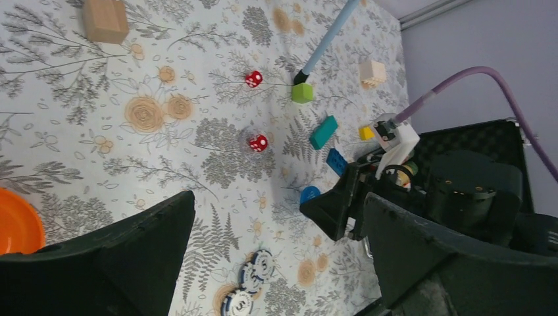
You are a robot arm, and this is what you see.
How far does the camera sit from point (152,155)?
a: 95 mm
b: 169 mm
c: 301 mm
=> c
How far does the camera sit from point (493,189)?
a: 227 mm
b: 444 mm
=> a
How far does the camera sit from point (249,227)?
a: 761 mm
b: 379 mm
=> b
How far does the camera sit from point (185,224)?
a: 95 mm
b: 136 mm
c: 194 mm
=> b
How far does the camera sit from point (501,120)?
a: 920 mm
b: 581 mm
=> b
